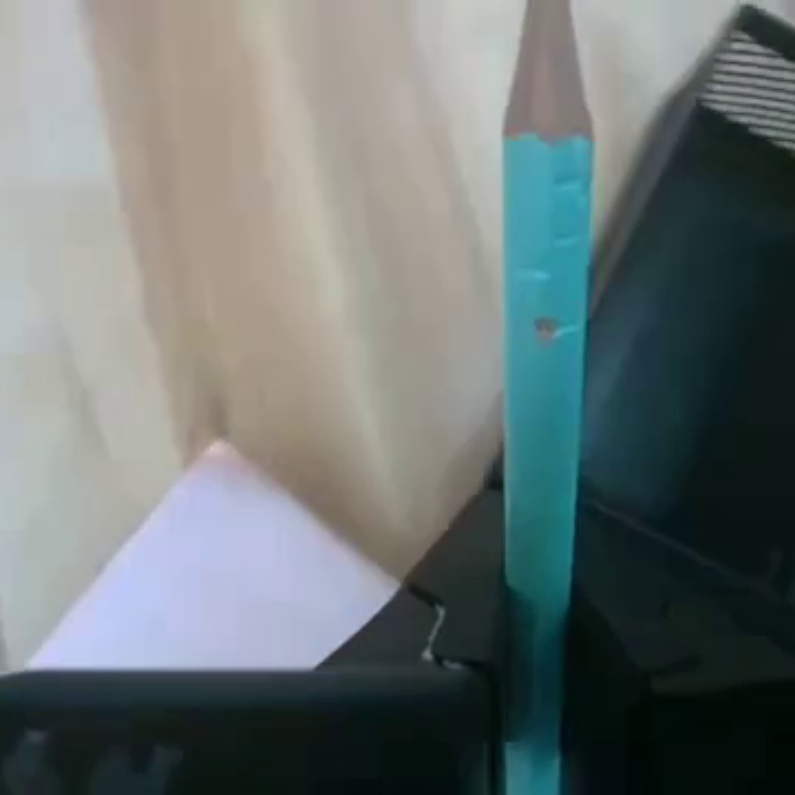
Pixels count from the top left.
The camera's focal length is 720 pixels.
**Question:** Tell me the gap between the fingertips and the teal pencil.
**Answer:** 61 mm

